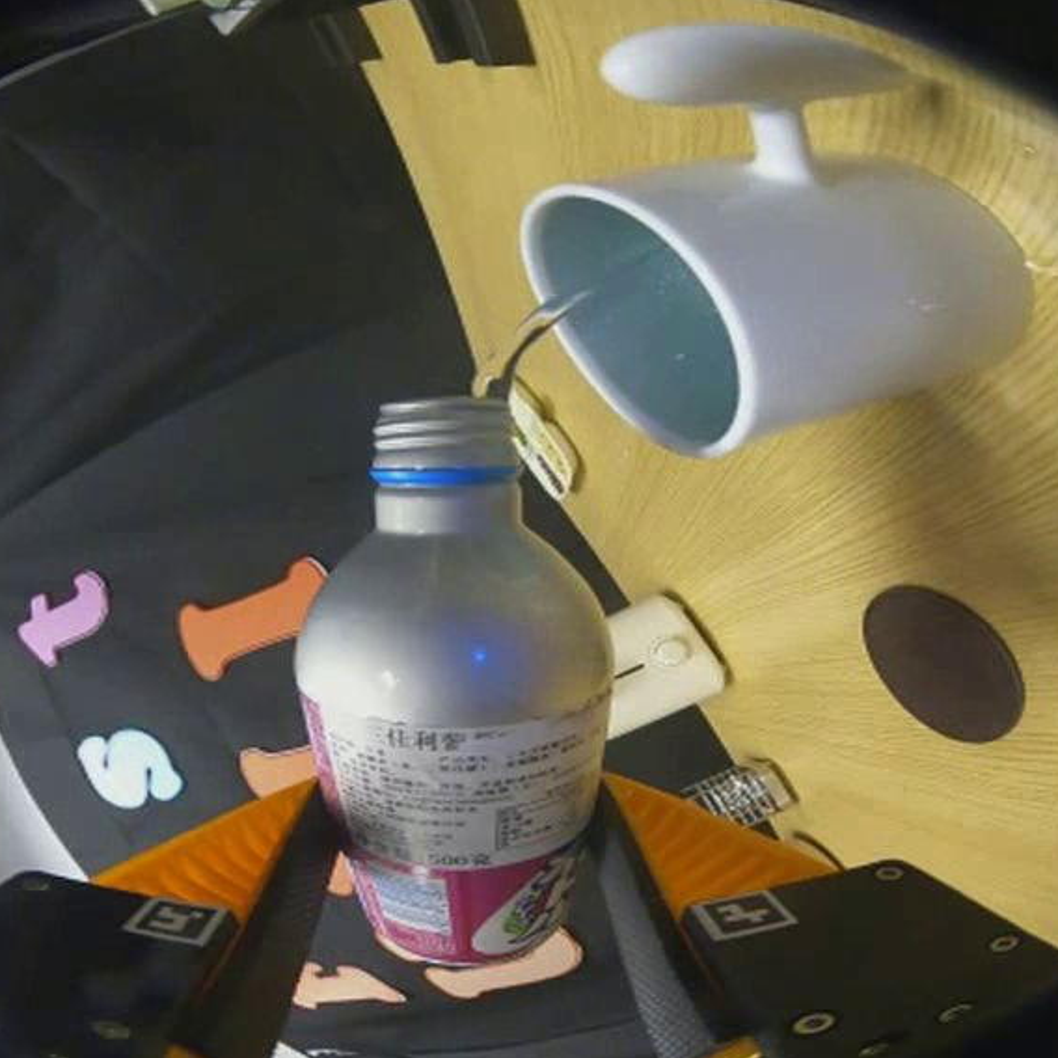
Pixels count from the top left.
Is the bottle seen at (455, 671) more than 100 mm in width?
No
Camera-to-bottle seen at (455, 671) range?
Around 95 mm
